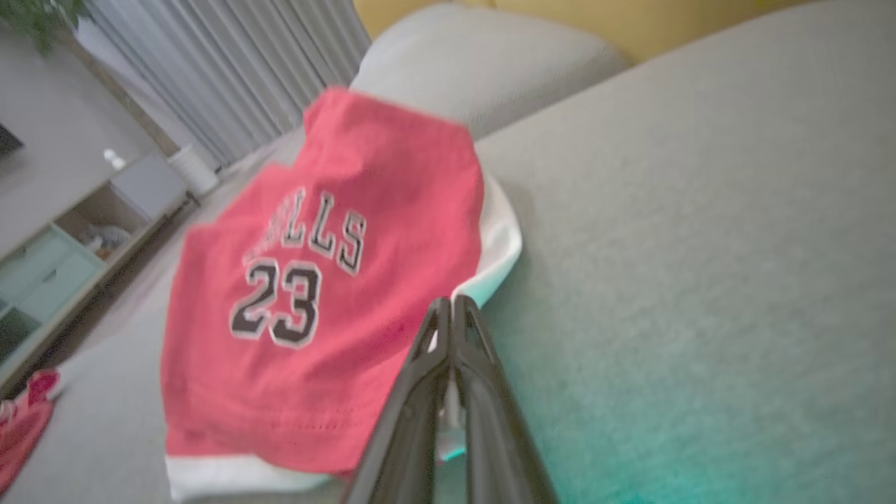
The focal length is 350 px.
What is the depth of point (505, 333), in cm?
13.8
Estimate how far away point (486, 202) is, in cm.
16.5
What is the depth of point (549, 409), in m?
0.11
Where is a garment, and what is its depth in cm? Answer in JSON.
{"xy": [368, 229], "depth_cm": 14.3}
